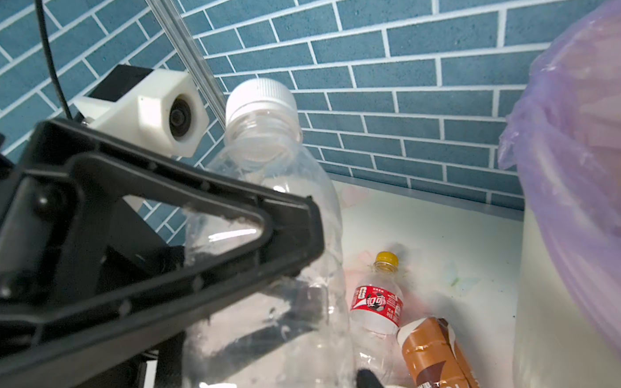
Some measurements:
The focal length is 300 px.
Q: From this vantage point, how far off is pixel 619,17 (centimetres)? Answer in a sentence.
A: In this image, the depth of pixel 619,17 is roughly 18 cm.
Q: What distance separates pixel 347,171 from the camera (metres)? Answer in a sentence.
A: Along the camera's viewing axis, pixel 347,171 is 0.66 m out.
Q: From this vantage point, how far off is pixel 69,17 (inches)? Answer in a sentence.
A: The distance from the camera to pixel 69,17 is 19 in.
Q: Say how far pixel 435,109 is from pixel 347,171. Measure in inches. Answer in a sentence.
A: Measured in 3D, the distance from pixel 435,109 to pixel 347,171 is 10 in.
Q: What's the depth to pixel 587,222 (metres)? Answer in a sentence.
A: The distance from the camera to pixel 587,222 is 0.11 m.
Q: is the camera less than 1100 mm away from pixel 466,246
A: yes
